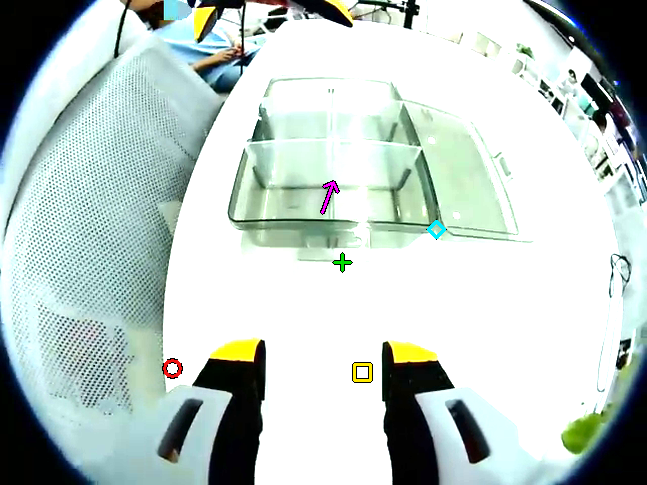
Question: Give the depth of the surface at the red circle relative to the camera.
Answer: 11.7 cm

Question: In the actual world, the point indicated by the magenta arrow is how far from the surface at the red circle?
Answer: 19.9 cm

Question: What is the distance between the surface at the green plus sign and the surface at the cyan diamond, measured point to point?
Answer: 6.6 cm

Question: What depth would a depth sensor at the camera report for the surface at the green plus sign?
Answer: 14.4 cm

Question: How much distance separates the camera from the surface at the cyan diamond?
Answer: 11.2 cm

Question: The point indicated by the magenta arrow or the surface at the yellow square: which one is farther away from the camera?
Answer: the point indicated by the magenta arrow

